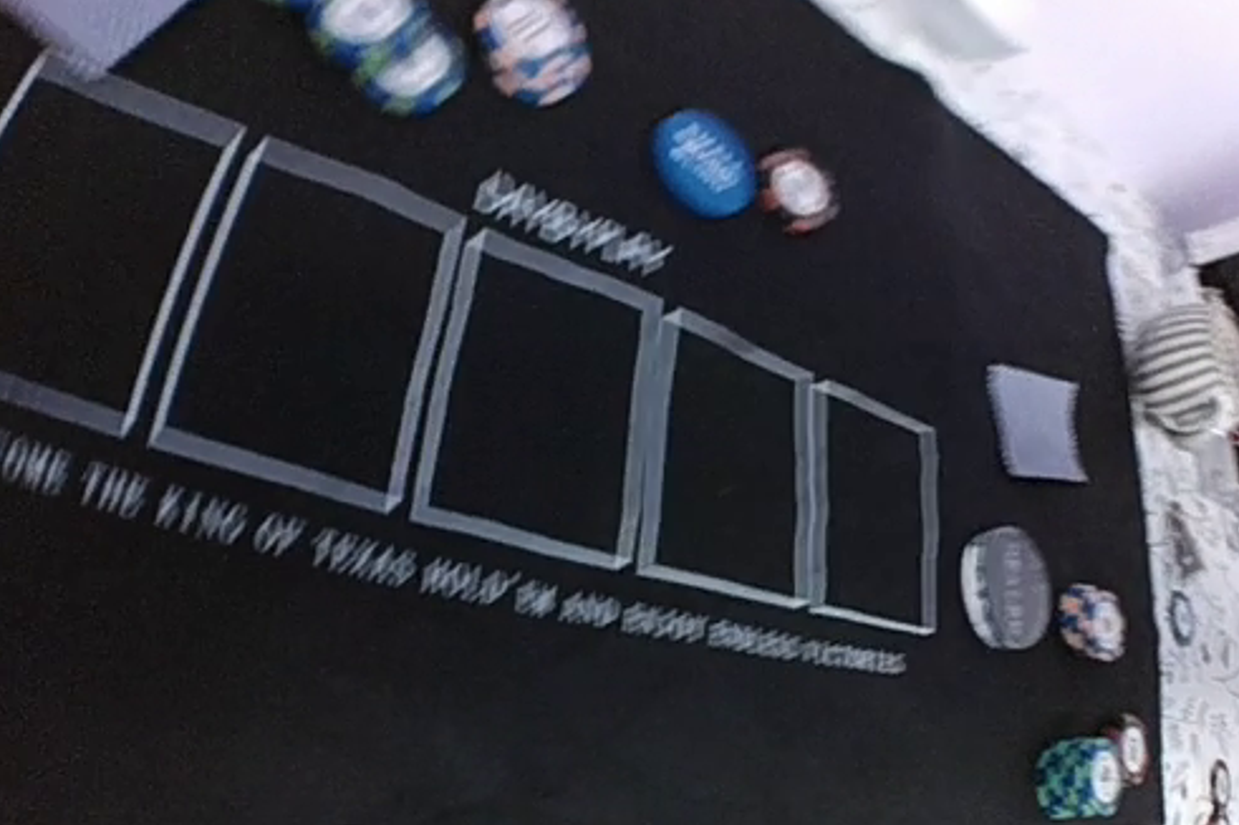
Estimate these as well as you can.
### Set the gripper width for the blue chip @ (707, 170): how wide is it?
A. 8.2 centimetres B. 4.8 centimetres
B

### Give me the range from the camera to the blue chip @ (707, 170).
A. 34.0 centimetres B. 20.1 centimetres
A

